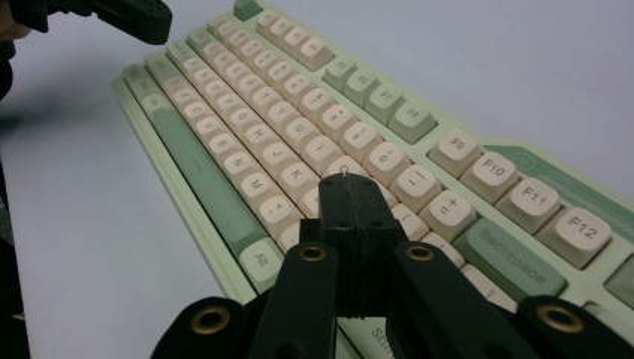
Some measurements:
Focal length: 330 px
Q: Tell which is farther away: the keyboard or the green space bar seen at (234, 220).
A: It would be the keyboard.
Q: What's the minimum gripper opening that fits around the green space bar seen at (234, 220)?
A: Around 1.7 cm across.
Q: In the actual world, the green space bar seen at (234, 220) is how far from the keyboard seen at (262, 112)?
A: ~7.3 cm
